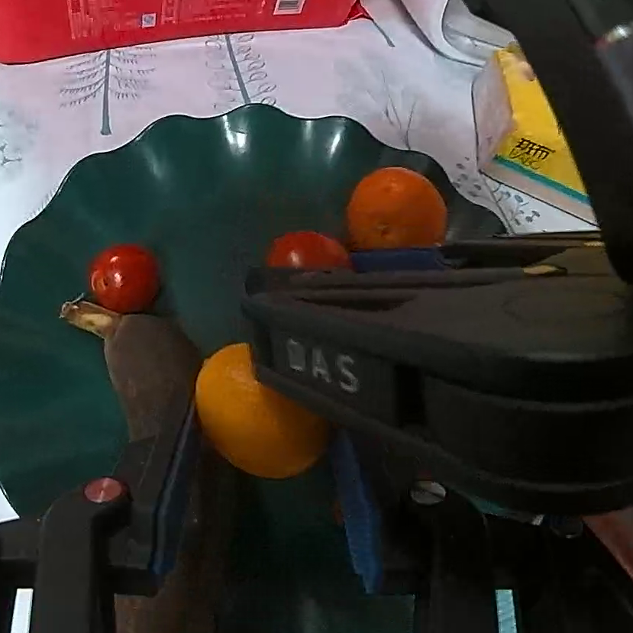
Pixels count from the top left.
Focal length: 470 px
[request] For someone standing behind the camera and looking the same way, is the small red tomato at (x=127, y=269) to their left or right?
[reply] left
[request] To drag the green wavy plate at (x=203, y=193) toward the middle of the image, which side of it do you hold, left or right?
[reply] right
